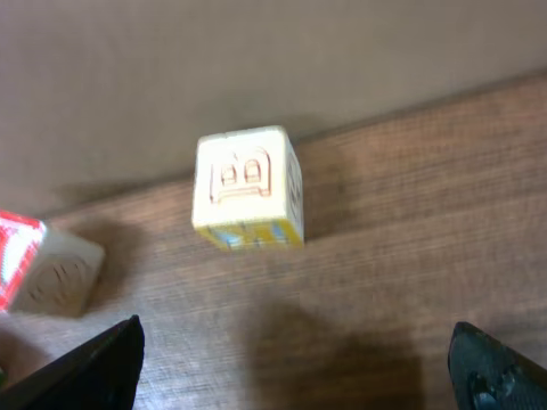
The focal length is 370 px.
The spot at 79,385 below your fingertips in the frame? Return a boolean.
true

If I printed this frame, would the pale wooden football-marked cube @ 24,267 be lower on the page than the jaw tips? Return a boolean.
false

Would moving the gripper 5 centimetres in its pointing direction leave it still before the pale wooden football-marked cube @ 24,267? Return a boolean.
false

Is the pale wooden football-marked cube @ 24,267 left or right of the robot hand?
left

